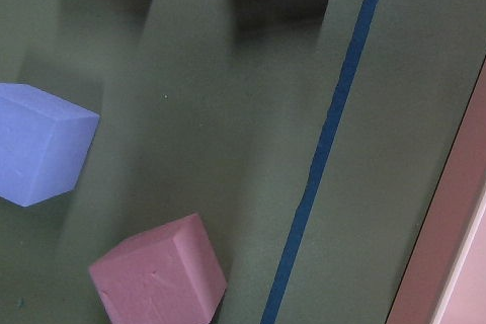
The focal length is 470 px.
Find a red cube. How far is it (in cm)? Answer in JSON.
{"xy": [157, 284], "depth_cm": 28.9}
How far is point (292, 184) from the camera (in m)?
0.335
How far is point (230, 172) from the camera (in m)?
0.337
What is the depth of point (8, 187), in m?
0.288
